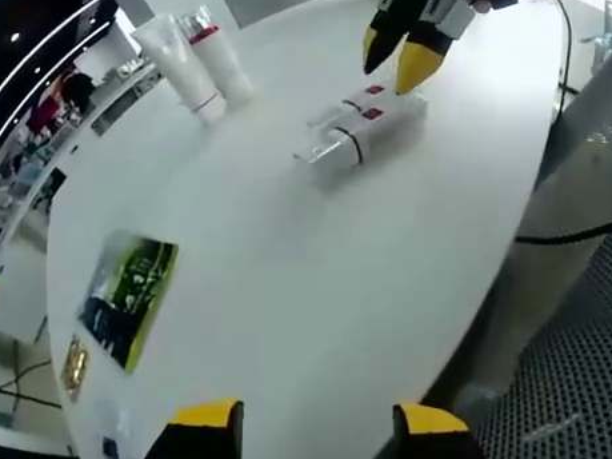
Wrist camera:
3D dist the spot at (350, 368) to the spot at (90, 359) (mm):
263
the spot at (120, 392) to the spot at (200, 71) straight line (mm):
374
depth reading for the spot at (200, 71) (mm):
317
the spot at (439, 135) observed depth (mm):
209
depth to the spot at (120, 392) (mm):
169
